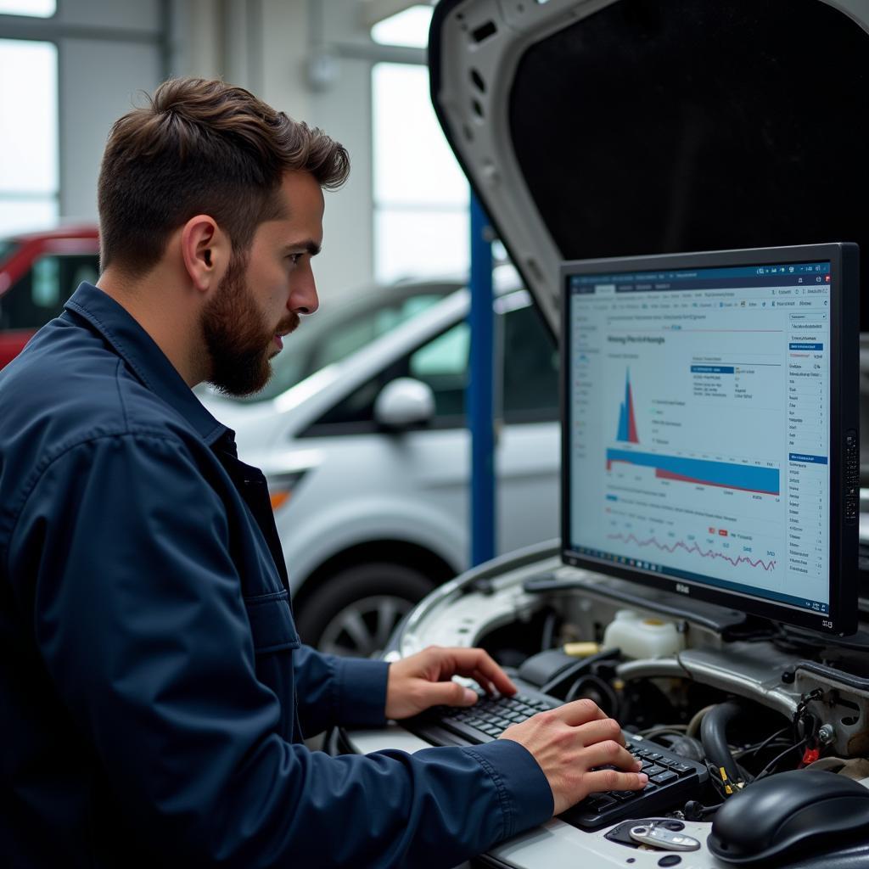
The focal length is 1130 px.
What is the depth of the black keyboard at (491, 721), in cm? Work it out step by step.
Edge pixels: (433, 709), (672, 811)
Physical size: about 33.3 cm
Size in the image = sqrt((672 - 433)^2 + (811 - 709)^2) = 260 px
Distance = focal length * physical size / size in the image = 1130 * 33.3 / 260 = 144.7 cm
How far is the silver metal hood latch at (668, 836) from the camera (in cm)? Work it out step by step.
Edge pixels: (629, 829), (700, 846)
Physical size: about 8.1 cm
Size in the image = sqrt((700 - 629)^2 + (846 - 829)^2) = 73 px
Distance = focal length * physical size / size in the image = 1130 * 8.1 / 73 = 125.4 cm
